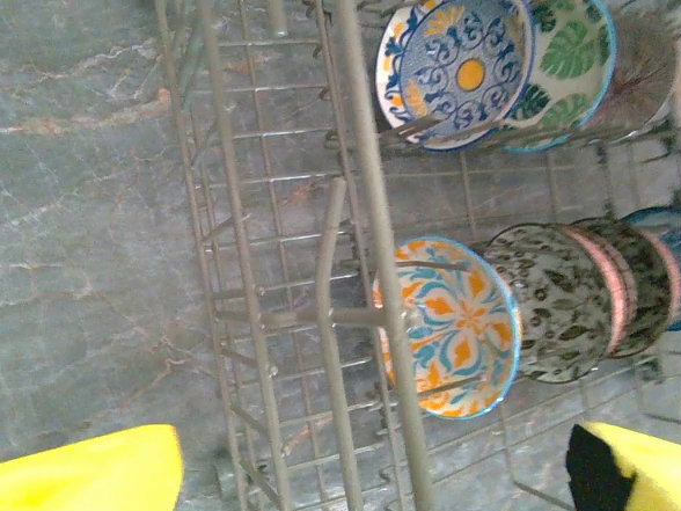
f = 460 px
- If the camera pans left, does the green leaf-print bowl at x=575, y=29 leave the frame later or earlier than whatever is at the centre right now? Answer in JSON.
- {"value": "earlier"}
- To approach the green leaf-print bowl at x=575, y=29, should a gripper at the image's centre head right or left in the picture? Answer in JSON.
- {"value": "right"}
